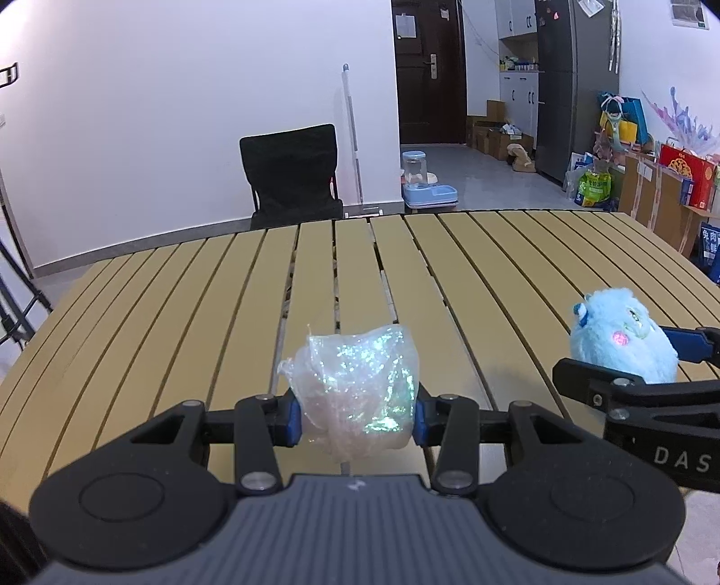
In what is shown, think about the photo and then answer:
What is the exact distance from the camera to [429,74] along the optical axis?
123.84 inches

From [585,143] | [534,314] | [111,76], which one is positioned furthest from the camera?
[585,143]

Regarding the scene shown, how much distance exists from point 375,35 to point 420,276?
4.843 feet

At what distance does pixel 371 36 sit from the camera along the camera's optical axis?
122.6cm

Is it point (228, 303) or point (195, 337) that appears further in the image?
point (228, 303)

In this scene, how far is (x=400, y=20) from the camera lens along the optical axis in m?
2.753

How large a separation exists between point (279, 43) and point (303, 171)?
0.757 meters

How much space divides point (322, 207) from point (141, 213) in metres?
1.217

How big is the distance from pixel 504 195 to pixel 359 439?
240.5cm

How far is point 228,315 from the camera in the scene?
1.209 feet

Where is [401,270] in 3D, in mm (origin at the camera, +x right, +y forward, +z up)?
(53, 416, 38)

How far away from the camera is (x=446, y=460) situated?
0.223ft

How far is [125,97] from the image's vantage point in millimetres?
1215

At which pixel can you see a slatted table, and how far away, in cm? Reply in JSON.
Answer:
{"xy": [225, 288], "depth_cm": 41.8}

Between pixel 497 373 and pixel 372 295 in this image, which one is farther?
pixel 372 295

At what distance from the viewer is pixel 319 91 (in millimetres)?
1375

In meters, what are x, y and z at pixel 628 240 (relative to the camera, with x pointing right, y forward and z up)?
(0.490, 0.457, 0.110)

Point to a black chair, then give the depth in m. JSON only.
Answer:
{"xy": [293, 173], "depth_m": 1.158}

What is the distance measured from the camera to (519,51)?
8.752ft
